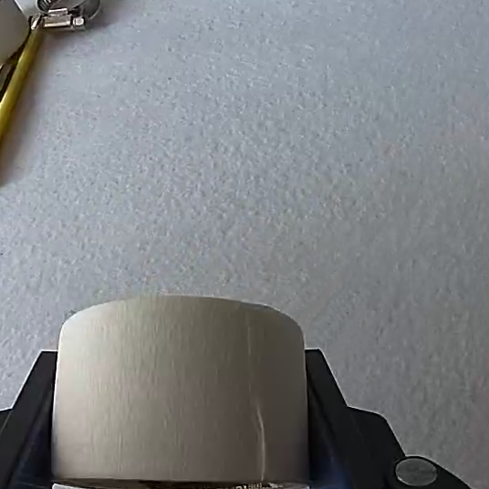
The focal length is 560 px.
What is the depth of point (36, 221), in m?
0.229
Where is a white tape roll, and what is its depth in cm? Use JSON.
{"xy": [187, 392], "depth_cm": 8.3}
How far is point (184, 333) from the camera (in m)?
0.087
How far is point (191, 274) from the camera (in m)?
0.201
